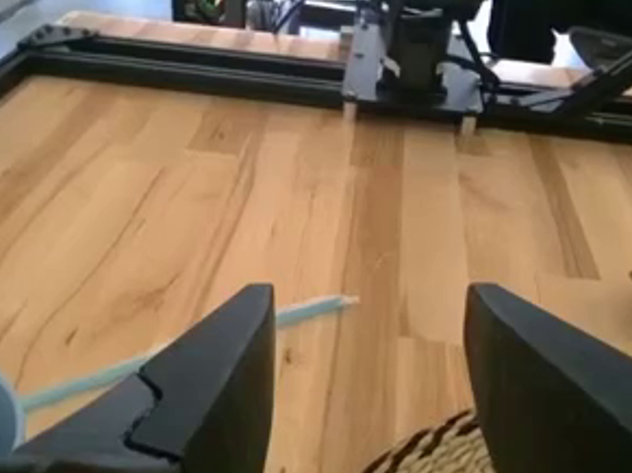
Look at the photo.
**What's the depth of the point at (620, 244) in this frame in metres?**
0.511

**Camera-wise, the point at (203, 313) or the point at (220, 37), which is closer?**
point at (203, 313)

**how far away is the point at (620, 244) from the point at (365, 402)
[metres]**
0.253

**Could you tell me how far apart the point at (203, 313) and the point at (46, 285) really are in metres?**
0.098

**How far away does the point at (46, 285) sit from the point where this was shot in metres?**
0.427

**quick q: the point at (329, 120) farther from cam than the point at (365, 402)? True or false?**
true

